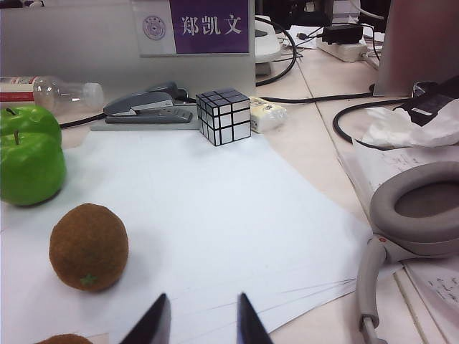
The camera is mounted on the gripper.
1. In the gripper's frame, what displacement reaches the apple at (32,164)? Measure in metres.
0.198 m to the left; 0.085 m down; 0.218 m forward.
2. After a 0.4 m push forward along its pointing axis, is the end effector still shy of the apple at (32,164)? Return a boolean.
False
